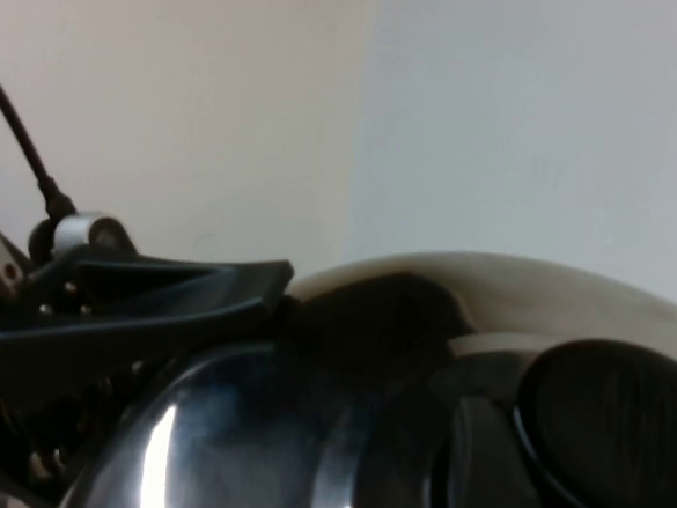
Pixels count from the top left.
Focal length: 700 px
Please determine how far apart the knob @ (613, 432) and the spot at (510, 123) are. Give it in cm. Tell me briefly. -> Approximately 79.9 centimeters.
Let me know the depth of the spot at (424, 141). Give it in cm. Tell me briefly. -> Approximately 103.6 centimeters.
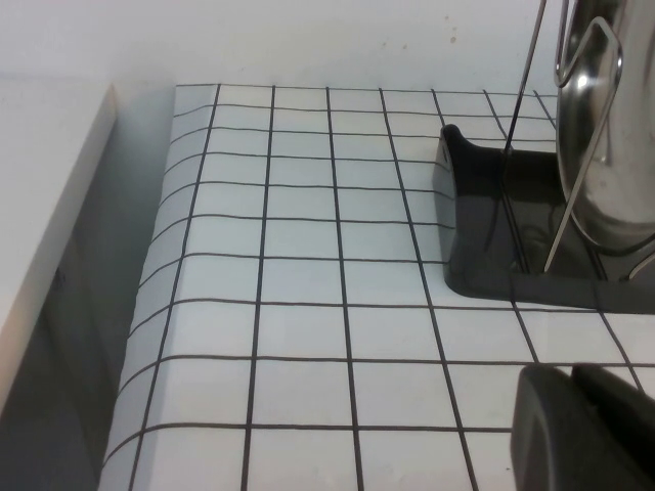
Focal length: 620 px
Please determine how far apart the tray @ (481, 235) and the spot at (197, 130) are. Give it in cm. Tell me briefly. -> Approximately 24.4 centimeters.
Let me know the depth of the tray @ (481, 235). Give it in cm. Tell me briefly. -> Approximately 42.3 centimeters.
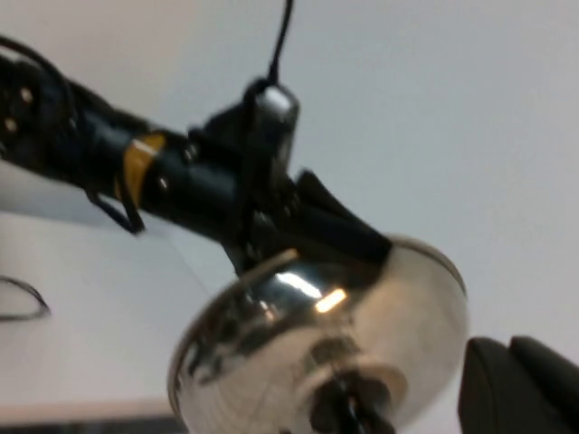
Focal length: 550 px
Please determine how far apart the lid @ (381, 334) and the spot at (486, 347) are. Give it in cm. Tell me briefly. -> Approximately 18.5 centimeters.
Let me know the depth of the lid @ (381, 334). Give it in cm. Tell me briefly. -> Approximately 29.0 centimeters.
